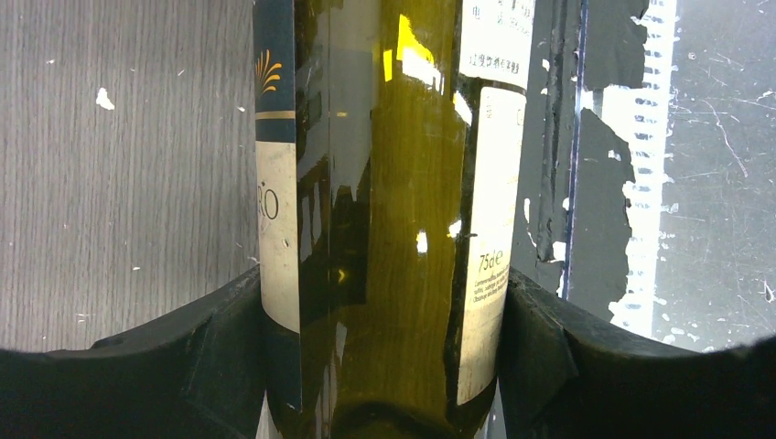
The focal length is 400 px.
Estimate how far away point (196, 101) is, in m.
0.20
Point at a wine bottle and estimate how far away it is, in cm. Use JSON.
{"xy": [392, 77], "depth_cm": 8.1}
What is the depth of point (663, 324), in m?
0.26
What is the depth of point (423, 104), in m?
0.08
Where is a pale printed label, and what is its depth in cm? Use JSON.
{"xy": [502, 102], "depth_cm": 8.8}
